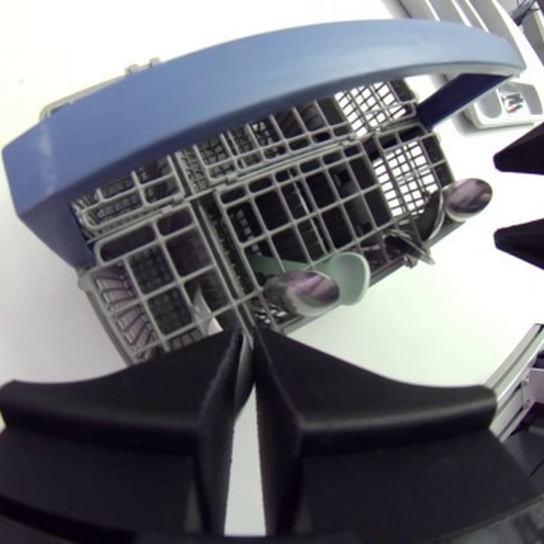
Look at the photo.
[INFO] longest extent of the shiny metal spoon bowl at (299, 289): 3.2 centimeters
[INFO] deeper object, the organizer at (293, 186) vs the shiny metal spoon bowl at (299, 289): the organizer
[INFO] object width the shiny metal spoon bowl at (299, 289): 1.8 centimeters
